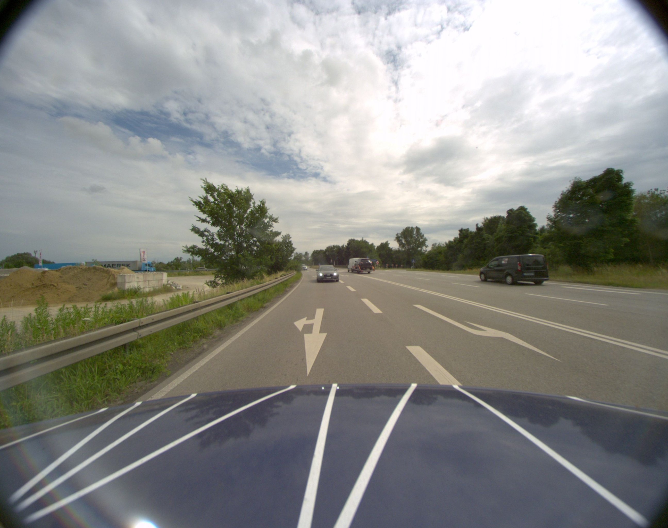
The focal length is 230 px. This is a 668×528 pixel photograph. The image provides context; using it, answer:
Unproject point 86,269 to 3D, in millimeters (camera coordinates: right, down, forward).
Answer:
(-27974, 303, 26368)

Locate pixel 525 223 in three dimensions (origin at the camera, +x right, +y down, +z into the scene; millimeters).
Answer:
(22888, -5158, 28186)

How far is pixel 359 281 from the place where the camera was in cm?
2139

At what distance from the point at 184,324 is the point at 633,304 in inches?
536

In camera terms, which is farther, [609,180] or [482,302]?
[609,180]

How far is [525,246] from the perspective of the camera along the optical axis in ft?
97.8

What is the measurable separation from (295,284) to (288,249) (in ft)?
122

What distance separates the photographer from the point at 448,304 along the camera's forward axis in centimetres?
891

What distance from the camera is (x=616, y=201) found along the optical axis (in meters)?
17.7

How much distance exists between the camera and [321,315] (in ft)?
25.3

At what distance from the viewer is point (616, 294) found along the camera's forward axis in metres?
10.2

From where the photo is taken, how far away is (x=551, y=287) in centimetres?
1324

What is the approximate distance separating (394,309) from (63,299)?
31.1 metres

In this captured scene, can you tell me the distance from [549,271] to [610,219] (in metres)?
12.9

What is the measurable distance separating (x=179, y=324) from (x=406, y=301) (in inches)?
316

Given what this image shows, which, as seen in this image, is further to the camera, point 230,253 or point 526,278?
point 230,253

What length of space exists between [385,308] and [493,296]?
576 cm

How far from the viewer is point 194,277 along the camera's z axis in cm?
5893

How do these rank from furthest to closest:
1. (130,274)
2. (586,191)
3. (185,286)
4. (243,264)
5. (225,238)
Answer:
(185,286) → (130,274) → (586,191) → (225,238) → (243,264)

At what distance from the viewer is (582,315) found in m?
6.69

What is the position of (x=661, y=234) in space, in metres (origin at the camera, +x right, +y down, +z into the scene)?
(30.30, -3.01, 21.82)

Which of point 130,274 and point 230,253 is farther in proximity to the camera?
point 130,274

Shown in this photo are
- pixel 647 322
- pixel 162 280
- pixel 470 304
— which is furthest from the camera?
pixel 162 280
